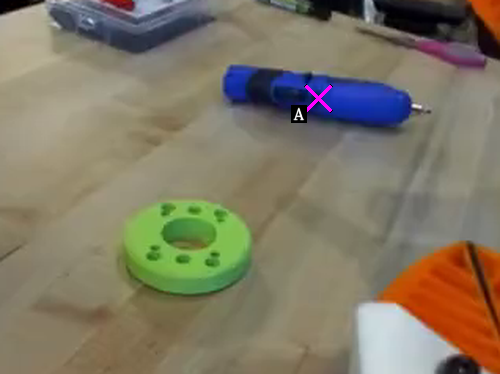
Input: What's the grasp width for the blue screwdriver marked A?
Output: 4.5 centimetres.
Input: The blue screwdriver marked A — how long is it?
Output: 23.8 centimetres.
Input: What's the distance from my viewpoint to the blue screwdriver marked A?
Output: 60.9 centimetres.
